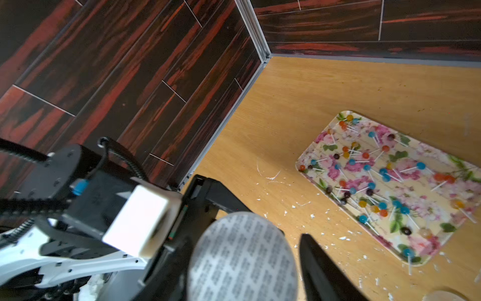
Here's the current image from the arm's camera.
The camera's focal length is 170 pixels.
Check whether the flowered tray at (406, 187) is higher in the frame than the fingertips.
yes
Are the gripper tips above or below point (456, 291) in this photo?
above
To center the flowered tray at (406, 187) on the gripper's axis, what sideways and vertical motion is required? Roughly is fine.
right by 13 inches; down by 5 inches
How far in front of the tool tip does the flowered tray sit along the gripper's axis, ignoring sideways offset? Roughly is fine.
about 9 inches
